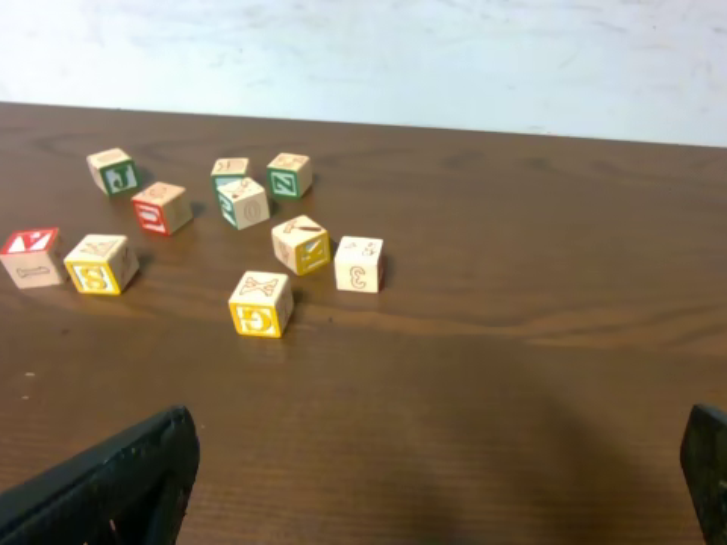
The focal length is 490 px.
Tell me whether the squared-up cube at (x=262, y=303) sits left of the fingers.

Yes

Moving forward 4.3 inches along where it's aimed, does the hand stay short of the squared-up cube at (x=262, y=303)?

Yes

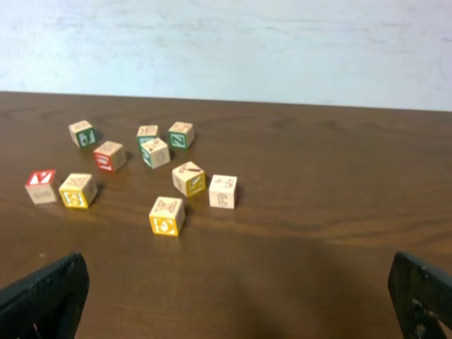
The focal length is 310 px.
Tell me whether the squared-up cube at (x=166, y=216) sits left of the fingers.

Yes

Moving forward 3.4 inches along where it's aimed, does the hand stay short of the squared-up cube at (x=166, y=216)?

Yes

